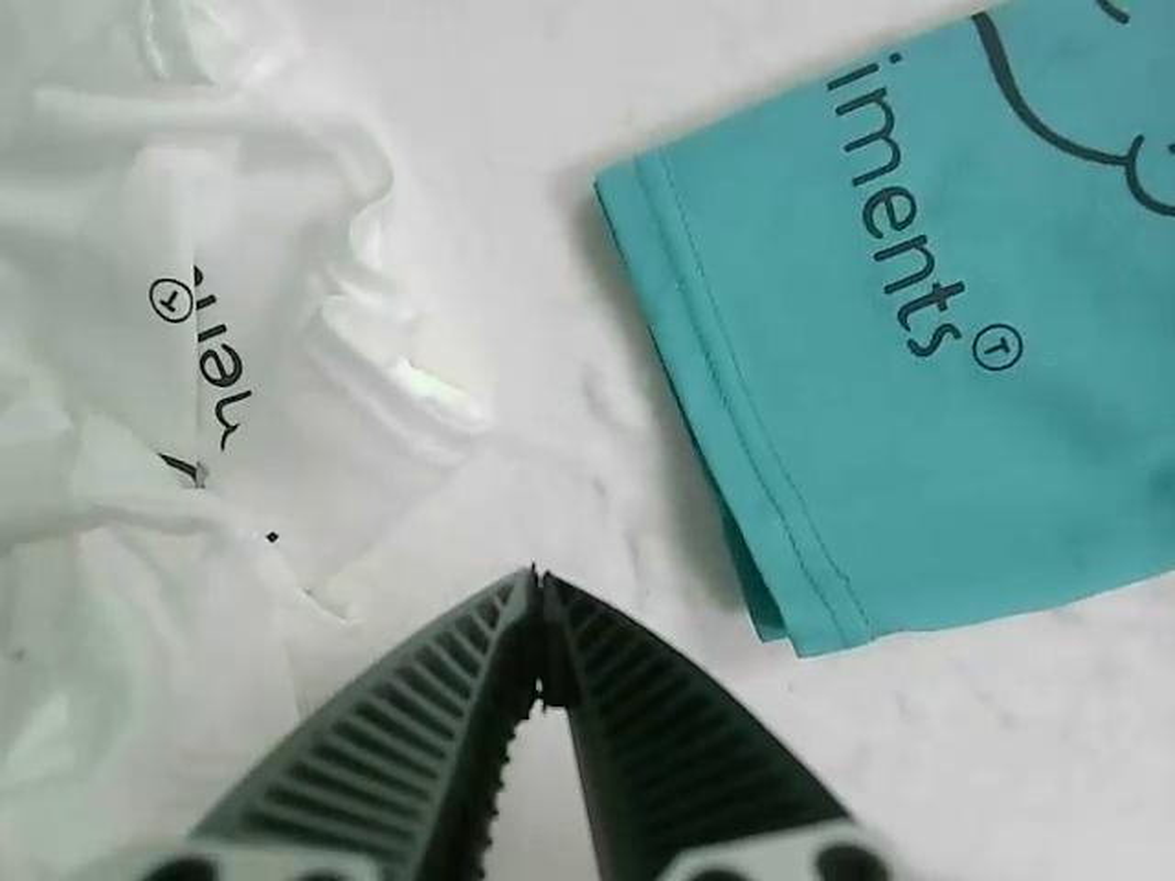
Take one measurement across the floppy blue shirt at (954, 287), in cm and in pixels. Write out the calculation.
Actual span ≈ 14.6 cm
Edges: (871, 58), (1069, 601)
Apparent span = √((1069 − 871)² + (601 − 58)²) = 578 px
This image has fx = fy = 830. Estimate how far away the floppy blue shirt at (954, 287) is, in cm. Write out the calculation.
Distance from the camera = focal length × actual span ÷ apparent span = 830 × 14.6 ÷ 578 = 21.0 cm
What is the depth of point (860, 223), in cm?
20.8
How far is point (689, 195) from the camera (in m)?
0.212
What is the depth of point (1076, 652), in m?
0.231
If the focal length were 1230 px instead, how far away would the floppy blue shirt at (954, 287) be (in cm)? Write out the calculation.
Distance from the camera = focal length × actual span ÷ apparent span = 1230 × 14.6 ÷ 578 = 31.1 cm
